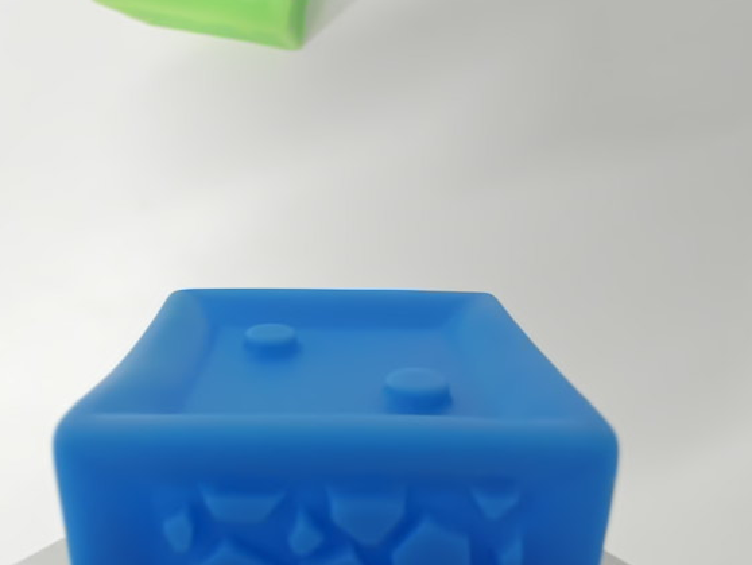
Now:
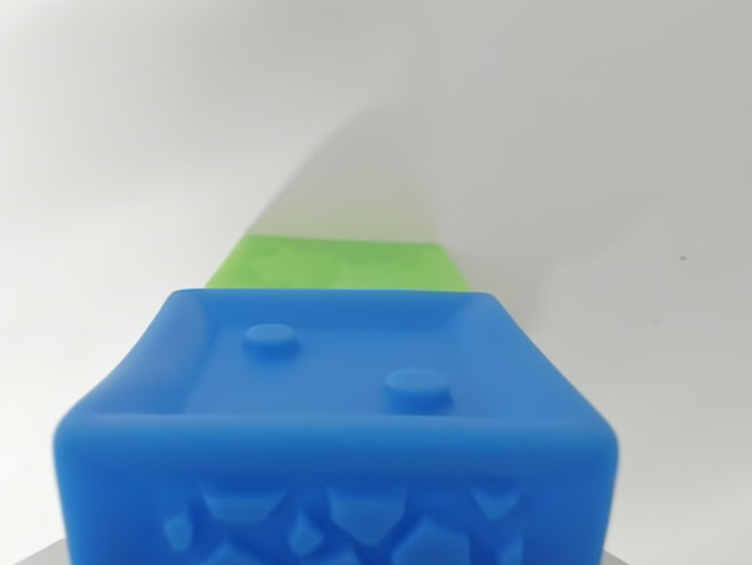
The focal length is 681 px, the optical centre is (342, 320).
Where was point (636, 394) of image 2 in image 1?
[473, 36]
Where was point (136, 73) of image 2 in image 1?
out of view
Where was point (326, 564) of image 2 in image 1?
moved
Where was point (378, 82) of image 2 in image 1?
out of view
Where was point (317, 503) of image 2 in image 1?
moved
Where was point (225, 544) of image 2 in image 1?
moved
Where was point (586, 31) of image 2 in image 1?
out of view
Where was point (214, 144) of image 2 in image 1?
out of view
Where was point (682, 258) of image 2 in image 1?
out of view
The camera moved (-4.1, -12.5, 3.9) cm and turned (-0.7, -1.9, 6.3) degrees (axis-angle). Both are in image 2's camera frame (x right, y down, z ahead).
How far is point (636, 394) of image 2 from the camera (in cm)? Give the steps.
Same point in image 1: (473, 36)
Lens distortion: small
Without the rotation = (473, 36) rotated by (0.7, 1.9, -6.3) degrees = (464, 10)
Parallax in y = 10 - 394 = -384 px
Pixels from centre = 10 - 320 = -310 px
Depth = (focal length * move down - pixels from centre * move ahead) / parallax = (681 * (-12.5) - (-310) * 3.9) / (-384) = (-8512.5 - (-1209)) / (-384) = -7303.5 / (-384) = 19.0 cm
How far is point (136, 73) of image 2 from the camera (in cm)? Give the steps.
Same point in image 1: out of view, so can't triangulate
Depth ~ 16.6 cm
